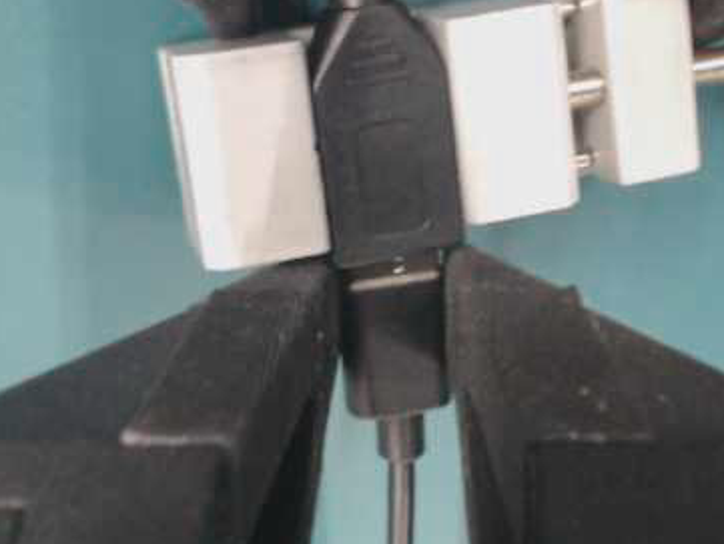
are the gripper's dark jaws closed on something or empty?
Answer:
they're closed on a black connector.
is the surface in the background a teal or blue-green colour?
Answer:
yes, it's teal
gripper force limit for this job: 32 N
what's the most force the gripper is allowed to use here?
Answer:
the gripper force is limited to 32 N.
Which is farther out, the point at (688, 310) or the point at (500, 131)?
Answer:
The point at (688, 310)
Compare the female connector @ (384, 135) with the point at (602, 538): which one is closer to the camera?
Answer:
The point at (602, 538)
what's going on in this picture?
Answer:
two dark gripper jaws hold a black cable connector lined up with another black connector that sits between white blocks, all over a teal surface.
